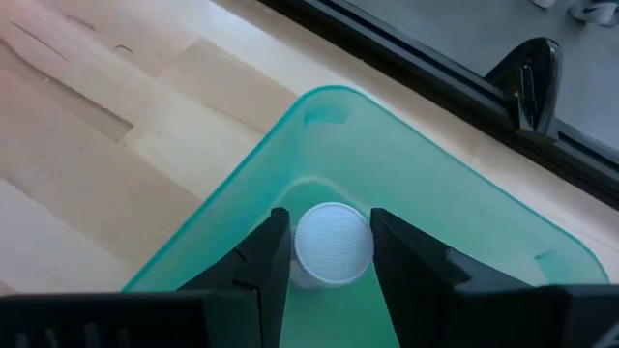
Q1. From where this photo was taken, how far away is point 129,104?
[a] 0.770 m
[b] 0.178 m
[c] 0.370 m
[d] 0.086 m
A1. [b] 0.178 m

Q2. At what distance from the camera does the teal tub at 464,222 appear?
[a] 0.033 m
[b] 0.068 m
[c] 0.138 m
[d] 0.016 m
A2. [c] 0.138 m

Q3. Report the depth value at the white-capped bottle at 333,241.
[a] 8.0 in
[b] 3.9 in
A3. [b] 3.9 in

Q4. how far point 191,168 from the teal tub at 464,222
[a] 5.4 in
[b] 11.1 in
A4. [a] 5.4 in

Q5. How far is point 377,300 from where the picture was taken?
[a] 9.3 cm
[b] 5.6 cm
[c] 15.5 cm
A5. [c] 15.5 cm

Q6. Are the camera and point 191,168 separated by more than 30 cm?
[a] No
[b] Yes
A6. [a] No

